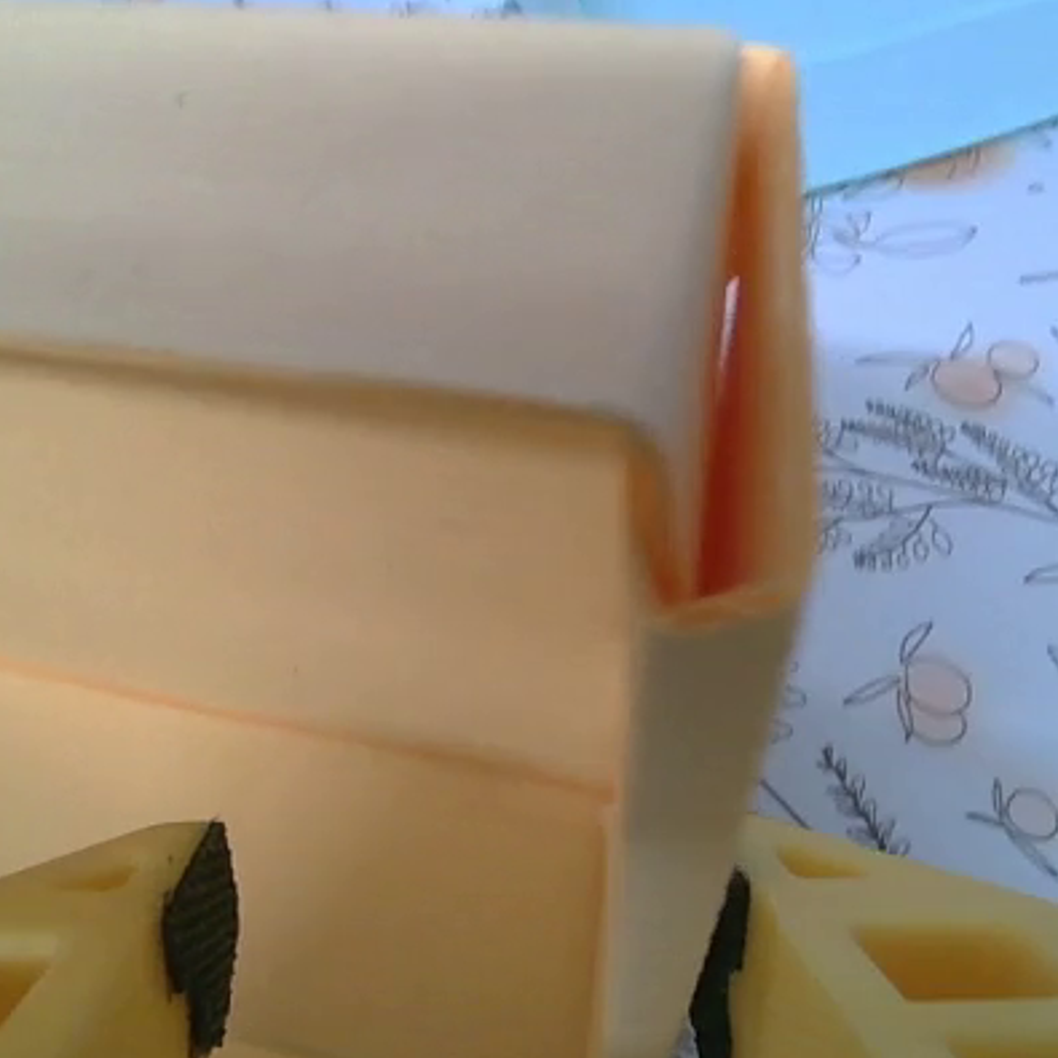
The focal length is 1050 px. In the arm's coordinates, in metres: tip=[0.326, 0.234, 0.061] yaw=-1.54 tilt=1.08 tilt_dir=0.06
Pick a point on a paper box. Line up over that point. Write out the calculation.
Paper box: at (403, 306)
Where the gripper would land: (476, 974)
Error right in the picture: about 0.000 m
Error up in the picture: about 0.024 m
Picture right, in the arm's axes = (cos(yaw), sin(yaw)) = (cos(-1.54), sin(-1.54)) = (0.031, -1.000)
Picture up, in the arm's axes = (-sin(yaw), cos(yaw)) = (1.000, 0.031)
Move = error right * picture right + error up * picture up = 0.000 * (0.031, -1.000) + 0.024 * (1.000, 0.031) = (0.024, 0.001) m
Target = tip + move = (0.326, 0.234) + (0.024, 0.001) = (0.350, 0.235) m
Length of the move = sqrt(0.024^2 + 0.001^2) = 0.024 m
Lined up before the move (within 0.02 m)? 0.024 >= 0.02, so no
